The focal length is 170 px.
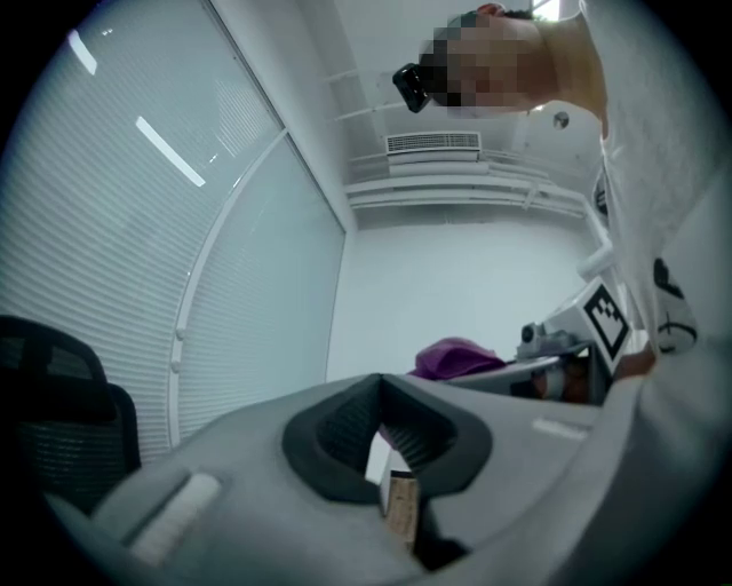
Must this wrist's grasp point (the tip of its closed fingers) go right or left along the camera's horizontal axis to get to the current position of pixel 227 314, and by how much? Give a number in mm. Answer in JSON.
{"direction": "left", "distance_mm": 612}

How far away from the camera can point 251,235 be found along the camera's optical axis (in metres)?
0.701

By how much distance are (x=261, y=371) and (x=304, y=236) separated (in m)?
0.882

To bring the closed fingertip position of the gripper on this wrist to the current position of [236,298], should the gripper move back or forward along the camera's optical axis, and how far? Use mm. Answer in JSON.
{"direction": "forward", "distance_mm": 525}

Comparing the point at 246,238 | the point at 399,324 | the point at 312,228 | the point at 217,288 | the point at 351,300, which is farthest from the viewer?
the point at 351,300

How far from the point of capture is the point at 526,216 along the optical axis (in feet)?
5.492

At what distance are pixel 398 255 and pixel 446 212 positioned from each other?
2.988ft

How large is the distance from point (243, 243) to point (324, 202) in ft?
2.918

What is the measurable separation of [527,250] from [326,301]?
217.0cm

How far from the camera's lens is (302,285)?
110.6 cm

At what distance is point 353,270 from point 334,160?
44.32 inches

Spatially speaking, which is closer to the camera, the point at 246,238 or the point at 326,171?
the point at 246,238

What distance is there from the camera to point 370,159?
1759 mm

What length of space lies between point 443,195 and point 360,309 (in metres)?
1.434

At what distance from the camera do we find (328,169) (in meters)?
1.333

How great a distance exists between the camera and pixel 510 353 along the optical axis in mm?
1149

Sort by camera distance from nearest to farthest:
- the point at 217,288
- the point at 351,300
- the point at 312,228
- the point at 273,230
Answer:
the point at 217,288 → the point at 273,230 → the point at 312,228 → the point at 351,300

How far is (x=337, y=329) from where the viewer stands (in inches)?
57.60

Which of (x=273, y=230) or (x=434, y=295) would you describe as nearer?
(x=273, y=230)

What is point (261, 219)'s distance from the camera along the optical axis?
2.469 feet

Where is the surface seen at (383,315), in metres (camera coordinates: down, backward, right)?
(0.214, -1.505, 0.098)

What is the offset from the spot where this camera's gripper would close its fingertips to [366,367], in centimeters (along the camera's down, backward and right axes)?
(57.3, -121.9, -5.7)

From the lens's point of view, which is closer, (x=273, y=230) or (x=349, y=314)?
(x=273, y=230)

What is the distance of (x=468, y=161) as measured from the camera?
1327 millimetres

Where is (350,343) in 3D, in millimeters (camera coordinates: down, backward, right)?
(456, -1439, -190)

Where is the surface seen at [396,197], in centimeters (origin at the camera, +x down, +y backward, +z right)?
(-99.4, -168.4, 25.1)

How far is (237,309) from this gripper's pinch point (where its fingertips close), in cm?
80.0
